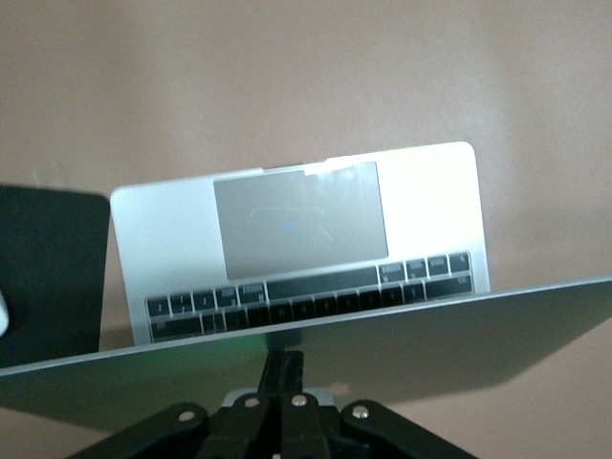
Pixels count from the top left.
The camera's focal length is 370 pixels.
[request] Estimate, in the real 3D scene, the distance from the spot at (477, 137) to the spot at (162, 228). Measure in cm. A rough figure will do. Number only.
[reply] 28
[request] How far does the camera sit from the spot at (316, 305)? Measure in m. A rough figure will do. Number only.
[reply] 0.31
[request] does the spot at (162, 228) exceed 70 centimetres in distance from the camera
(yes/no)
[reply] No.
